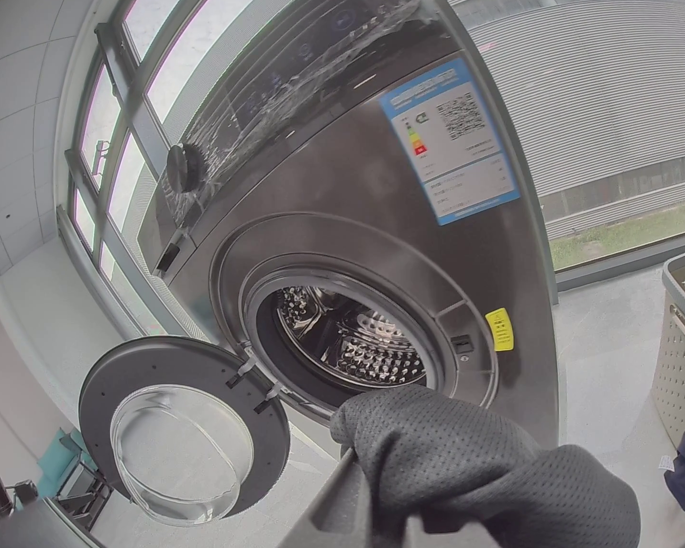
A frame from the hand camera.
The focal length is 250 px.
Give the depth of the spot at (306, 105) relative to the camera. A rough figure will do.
~0.19 m

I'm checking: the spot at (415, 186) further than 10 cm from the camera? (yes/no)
yes

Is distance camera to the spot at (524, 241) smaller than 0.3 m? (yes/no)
yes

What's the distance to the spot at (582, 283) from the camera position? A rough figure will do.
~0.70 m

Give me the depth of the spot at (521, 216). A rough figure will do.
~0.16 m

